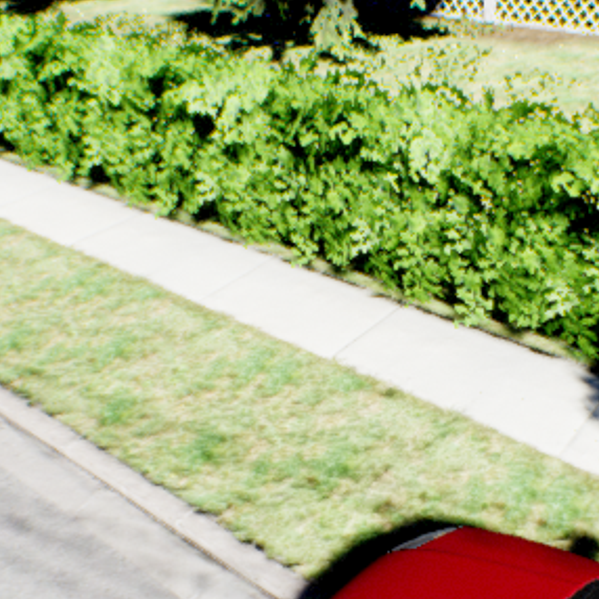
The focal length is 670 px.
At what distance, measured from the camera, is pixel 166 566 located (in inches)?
173

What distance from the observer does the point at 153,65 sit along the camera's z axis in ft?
26.4

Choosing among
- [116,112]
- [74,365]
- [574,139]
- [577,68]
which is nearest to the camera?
[574,139]

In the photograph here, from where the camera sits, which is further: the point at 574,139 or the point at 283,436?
the point at 574,139

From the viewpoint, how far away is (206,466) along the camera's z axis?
16.6 feet

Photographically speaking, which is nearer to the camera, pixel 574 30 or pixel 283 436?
pixel 283 436

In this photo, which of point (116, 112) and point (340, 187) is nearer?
point (340, 187)

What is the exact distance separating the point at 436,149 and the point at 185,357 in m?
2.85

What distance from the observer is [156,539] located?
182 inches

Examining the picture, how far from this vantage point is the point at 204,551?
4476 millimetres

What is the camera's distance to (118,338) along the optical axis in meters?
6.74

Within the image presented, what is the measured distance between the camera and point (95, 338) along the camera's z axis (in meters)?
6.78

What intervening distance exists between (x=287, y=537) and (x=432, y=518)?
100 centimetres

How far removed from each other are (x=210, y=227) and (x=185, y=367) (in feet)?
9.41

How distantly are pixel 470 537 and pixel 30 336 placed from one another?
5.14 metres

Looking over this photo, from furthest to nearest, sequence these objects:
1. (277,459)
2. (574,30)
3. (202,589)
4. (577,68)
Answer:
(574,30)
(577,68)
(277,459)
(202,589)

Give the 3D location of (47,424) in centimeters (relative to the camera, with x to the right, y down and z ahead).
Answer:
(-205, 108, 571)

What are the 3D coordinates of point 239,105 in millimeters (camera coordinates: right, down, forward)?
(-528, -1791, 7317)

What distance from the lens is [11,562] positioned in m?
4.60

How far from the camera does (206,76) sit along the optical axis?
25.6 ft

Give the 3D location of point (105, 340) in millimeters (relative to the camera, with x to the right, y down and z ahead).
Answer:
(-1808, 464, 6726)

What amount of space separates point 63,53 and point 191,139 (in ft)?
7.33

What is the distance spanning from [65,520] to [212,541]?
121 cm
